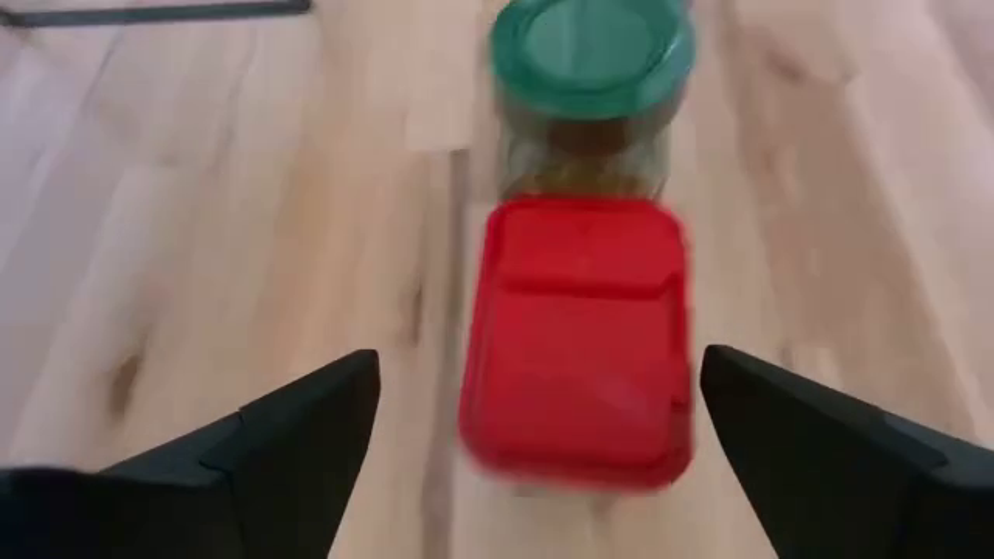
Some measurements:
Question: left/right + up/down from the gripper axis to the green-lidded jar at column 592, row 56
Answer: right by 0.3 inches / up by 2.5 inches

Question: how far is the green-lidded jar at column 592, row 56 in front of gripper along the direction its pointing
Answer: ~0.7 inches

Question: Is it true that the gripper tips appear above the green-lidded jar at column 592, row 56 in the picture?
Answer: no

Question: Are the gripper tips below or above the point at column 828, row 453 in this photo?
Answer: above

